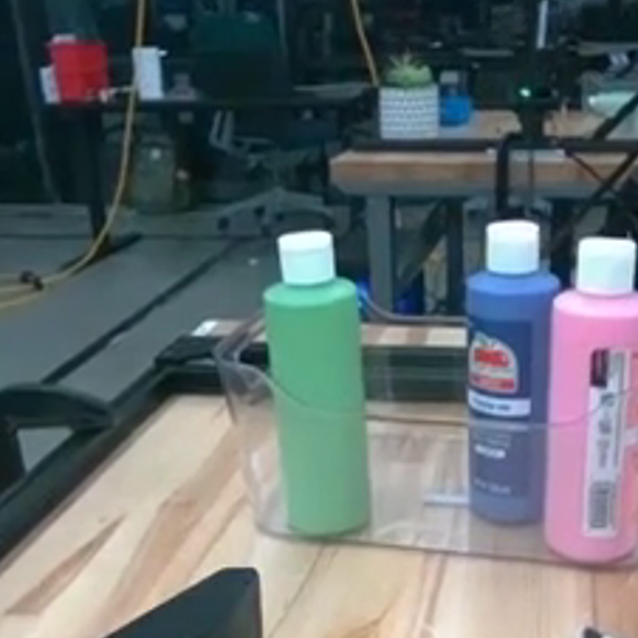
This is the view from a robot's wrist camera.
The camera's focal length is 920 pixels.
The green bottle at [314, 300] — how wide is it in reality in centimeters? 4.6
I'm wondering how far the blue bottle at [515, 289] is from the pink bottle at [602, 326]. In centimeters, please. 5.2
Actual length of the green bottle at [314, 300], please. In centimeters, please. 16.4
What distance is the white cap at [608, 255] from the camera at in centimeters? 42.9
